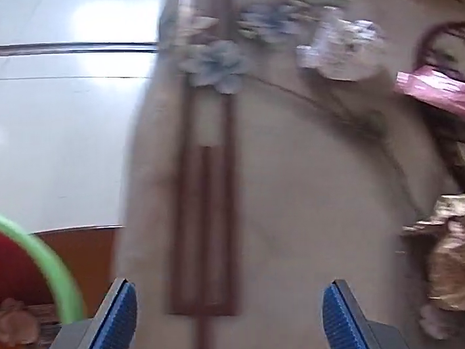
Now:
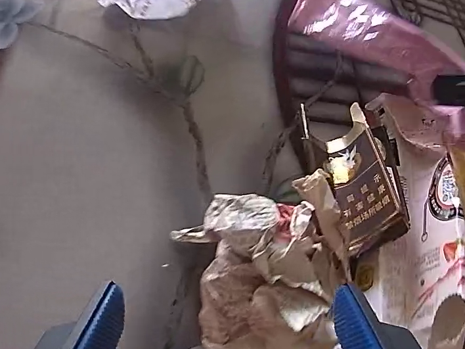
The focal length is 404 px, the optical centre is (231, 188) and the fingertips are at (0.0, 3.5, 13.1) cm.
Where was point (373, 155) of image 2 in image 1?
out of view
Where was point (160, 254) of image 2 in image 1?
[393, 245]
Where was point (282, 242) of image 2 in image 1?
out of view
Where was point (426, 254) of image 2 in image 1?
out of view
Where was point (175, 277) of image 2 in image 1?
[405, 259]
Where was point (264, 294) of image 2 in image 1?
out of view
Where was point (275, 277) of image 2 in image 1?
out of view
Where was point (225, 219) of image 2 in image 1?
[455, 208]
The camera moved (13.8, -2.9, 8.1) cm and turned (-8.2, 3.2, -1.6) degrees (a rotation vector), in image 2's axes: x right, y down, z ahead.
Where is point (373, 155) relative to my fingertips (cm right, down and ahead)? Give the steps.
In image 1: out of view, so can't triangulate
Estimated depth ≈ 21.3 cm
Right of the camera ≈ 7.9 cm
Down from the camera ≈ -1.8 cm
From the fingertips = (right, down, depth) - fingertips = (7.9, -1.8, 21.3) - (0.0, 3.5, 13.1) = (7.9, -5.3, 8.2) cm
Between the fingers? no
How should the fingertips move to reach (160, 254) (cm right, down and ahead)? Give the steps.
In image 1: (393, 245)
Lens distortion: too large to triangulate
Estimated depth ≈ 20.2 cm
Right of the camera = (x - centre x) * depth / focal length = (160 - 231) * 20.2 / 404 = -3.6 cm
Down from the camera = (y - centre y) * depth / focal length = (254 - 188) * 20.2 / 404 = 3.3 cm
From the fingertips = (right, down, depth) - fingertips = (-3.6, 3.3, 20.2) - (0.0, 3.5, 13.1) = (-3.6, -0.2, 7.1) cm
Between the fingers? no
